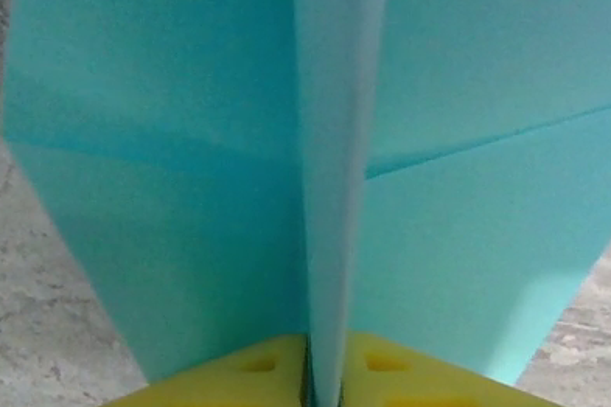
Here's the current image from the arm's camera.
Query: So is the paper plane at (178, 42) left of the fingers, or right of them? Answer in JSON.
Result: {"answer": "left"}
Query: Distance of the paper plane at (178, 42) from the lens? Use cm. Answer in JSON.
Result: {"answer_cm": 8.7}
